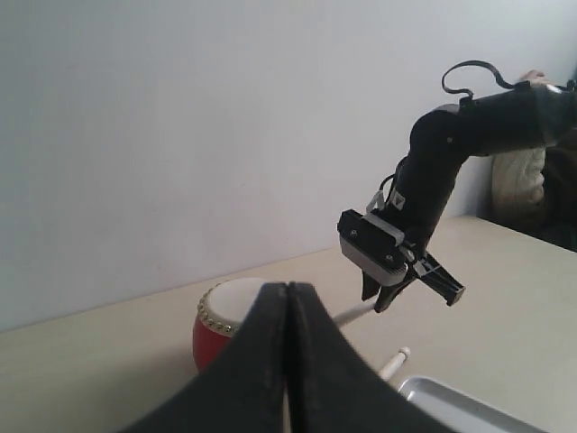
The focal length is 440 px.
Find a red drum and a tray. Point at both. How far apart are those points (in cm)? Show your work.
Red drum: at (225, 306), depth ≈ 50.6 cm
Tray: at (462, 412), depth ≈ 48.8 cm
Offset in the image plane ≈ 28.2 cm
Depth offset = 50.6 − 48.8 = 1.8 cm
Straight-line distance = √(offset in the image plane² + depth offset²) = √(28.2² + 1.8²) = 28.3 cm
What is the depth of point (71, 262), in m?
0.648
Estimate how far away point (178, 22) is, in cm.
60.6
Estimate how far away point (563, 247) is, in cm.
88.1
